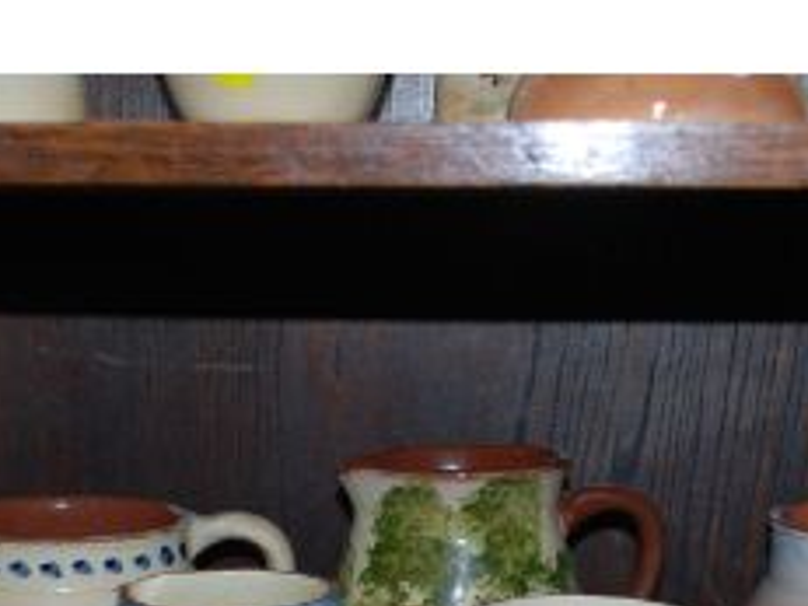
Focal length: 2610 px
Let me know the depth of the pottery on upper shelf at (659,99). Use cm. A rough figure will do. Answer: The pottery on upper shelf at (659,99) sits about 88 centimetres away.
